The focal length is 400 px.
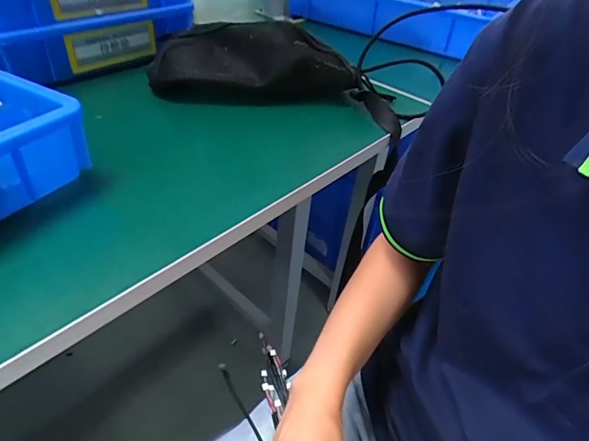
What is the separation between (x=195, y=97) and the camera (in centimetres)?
58.9

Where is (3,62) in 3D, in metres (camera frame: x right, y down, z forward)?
(-0.366, -0.199, 0.509)

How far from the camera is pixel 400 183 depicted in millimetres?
351

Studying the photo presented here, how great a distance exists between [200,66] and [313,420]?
48.1 cm

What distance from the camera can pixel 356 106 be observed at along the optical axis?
57.3 cm

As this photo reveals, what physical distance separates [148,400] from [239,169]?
71.7cm

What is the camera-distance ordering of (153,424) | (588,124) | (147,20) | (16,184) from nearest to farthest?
(588,124) → (16,184) → (147,20) → (153,424)

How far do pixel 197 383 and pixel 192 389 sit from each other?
0.065 feet

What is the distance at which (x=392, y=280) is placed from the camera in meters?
0.387

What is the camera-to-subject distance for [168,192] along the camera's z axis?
2.304 ft

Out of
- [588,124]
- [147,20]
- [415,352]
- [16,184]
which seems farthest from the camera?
[147,20]

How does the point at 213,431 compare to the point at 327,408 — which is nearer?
the point at 327,408

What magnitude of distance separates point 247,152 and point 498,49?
1.507 ft

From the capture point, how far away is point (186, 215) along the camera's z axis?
28.94 inches

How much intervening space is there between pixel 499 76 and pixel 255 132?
41.9cm

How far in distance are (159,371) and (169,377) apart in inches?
1.18

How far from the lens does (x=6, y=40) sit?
1.584 feet

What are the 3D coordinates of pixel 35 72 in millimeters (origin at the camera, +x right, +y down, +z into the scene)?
(-343, -196, 535)

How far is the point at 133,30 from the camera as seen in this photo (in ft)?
1.896

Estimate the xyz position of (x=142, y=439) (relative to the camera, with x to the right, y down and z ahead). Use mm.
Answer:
(-376, 541, 998)

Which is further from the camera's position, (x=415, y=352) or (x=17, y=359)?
(x=415, y=352)

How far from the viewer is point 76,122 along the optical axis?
13.96 inches

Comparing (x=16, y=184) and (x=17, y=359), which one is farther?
(x=16, y=184)
